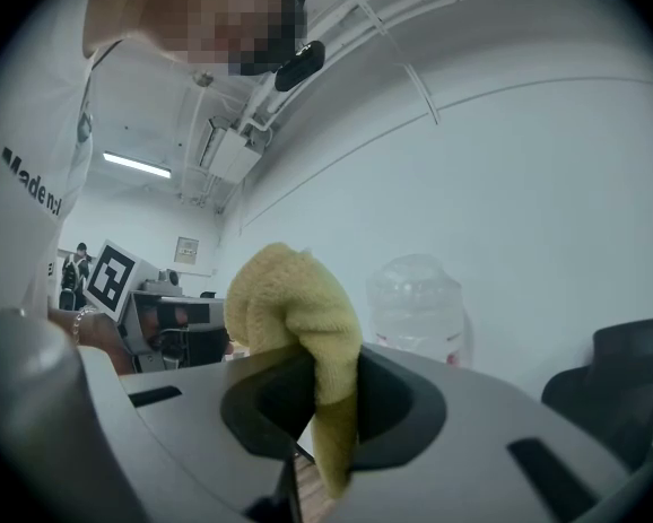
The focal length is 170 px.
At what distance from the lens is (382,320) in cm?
41.7

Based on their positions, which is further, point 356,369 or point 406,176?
point 406,176

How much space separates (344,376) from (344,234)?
2.776ft

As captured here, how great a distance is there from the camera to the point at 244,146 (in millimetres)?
1594

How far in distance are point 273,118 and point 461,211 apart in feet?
5.242

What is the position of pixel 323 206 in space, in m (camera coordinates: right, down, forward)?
(-0.019, -0.351, 1.051)

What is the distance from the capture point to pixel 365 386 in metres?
0.081

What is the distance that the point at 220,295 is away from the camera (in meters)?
2.590

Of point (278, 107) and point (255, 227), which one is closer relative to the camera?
point (278, 107)

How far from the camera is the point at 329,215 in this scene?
100.1cm

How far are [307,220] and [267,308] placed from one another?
3.624 ft

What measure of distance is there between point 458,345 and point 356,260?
55.8 cm

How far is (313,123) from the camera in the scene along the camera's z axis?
4.337 feet

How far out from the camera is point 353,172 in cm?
91.2

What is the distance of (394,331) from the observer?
1.235 ft

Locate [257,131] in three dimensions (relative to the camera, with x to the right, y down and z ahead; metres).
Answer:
(-0.796, -1.457, 1.580)

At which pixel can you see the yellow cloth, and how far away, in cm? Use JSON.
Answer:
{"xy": [295, 304], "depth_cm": 8.6}
